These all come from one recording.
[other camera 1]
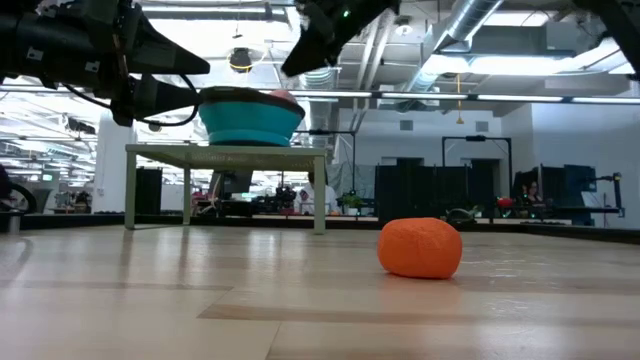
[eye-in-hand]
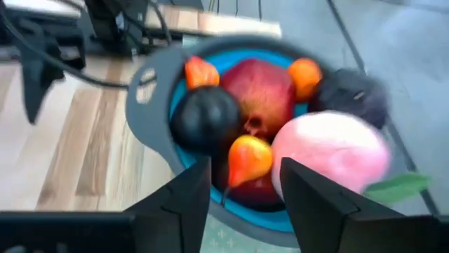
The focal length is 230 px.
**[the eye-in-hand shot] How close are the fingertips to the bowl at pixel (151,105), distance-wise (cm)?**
9

